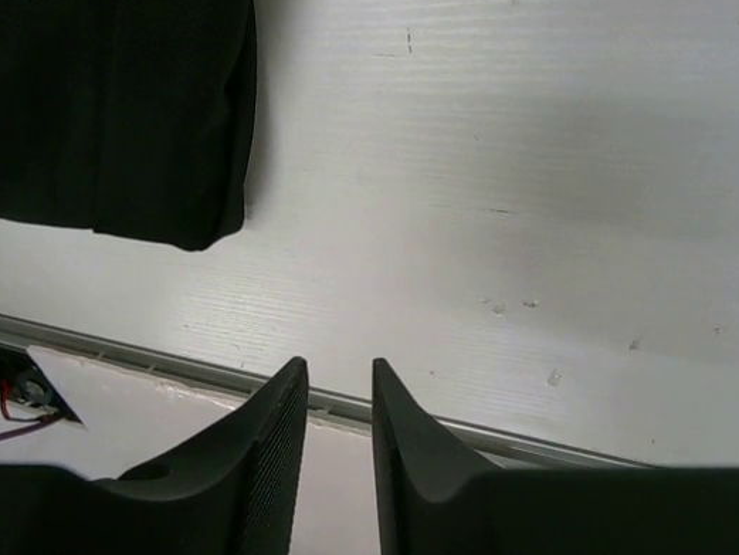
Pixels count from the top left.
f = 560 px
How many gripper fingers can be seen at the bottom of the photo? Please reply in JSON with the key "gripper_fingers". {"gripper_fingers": 2}
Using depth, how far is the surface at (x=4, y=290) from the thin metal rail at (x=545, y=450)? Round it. Looks like 16 in.
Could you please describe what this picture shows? A dark gripper with two fingers is held over a scuffed white surface with a grey metal rail along its lower edge, and a piece of black fabric lies at the upper left.
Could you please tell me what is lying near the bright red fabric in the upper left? The fabric in the upper left is black, not red, and it lies on a scuffed white surface.
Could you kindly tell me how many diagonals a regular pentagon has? A regular pentagon has five diagonals.
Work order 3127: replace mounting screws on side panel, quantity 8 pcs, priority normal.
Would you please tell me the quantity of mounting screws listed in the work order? The work order lists 8 pcs of mounting screws.
